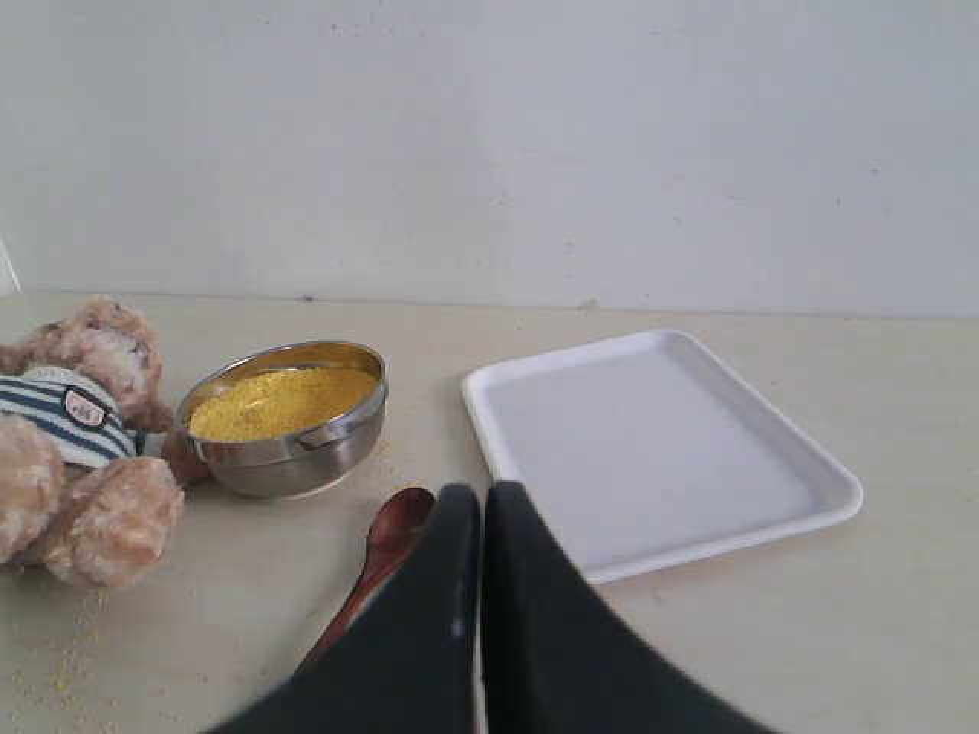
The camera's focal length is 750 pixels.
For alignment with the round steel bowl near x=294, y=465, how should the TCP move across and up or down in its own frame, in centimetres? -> 11.4 centimetres left, then 16.4 centimetres down.
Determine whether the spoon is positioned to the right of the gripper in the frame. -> No.
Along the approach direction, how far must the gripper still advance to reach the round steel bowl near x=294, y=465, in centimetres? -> Around 30.5 centimetres.
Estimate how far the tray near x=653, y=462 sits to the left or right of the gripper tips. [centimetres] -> 11.2 centimetres right.
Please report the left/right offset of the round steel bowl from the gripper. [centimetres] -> 11.4 centimetres left.
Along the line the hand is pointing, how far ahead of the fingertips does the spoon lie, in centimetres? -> Around 29.6 centimetres.
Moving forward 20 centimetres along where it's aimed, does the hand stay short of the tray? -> Yes.
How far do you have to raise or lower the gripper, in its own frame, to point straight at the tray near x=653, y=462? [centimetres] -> 17.6 centimetres down.
